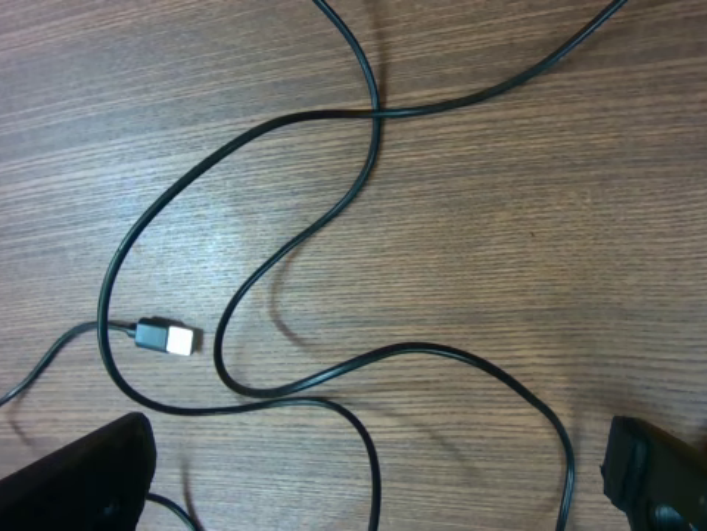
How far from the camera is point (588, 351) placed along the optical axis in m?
0.188

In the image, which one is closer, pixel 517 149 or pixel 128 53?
pixel 517 149

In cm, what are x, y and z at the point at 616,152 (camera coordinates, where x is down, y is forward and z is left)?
(-4.5, 18.1, -10.4)

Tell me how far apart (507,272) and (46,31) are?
26.3cm

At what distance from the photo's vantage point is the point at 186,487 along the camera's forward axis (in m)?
0.246

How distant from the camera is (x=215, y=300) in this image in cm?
23.6

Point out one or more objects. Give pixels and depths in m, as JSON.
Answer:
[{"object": "small silvery plug", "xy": [168, 338], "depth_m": 0.240}]

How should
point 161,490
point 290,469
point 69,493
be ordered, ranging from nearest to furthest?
point 69,493, point 290,469, point 161,490

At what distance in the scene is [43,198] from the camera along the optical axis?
263 millimetres

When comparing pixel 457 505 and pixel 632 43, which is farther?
pixel 457 505

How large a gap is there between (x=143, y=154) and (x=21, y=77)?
86 mm

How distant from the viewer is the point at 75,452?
7.6cm

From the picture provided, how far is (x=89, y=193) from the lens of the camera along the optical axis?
0.835ft

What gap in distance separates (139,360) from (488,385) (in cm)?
17.4

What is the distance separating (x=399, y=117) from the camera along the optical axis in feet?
0.676

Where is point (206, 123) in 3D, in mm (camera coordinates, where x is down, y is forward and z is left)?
(-68, 233, 70)

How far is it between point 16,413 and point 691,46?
1.214 ft

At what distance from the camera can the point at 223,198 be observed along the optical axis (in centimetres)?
23.3
